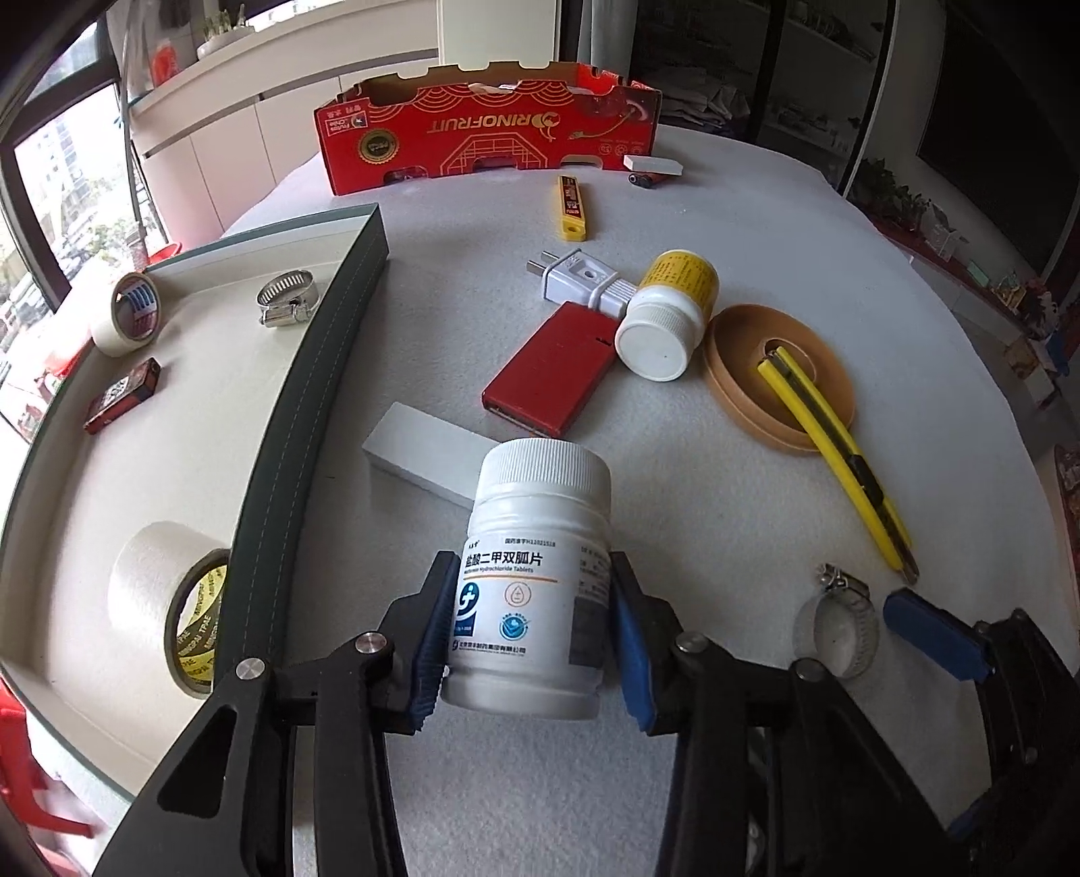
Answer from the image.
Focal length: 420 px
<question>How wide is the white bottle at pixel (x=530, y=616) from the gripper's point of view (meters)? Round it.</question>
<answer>0.04 m</answer>
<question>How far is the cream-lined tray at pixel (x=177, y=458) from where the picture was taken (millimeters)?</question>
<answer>137 mm</answer>
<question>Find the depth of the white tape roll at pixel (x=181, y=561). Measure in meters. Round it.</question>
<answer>0.07 m</answer>
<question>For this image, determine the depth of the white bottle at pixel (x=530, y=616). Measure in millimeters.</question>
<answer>83 mm</answer>
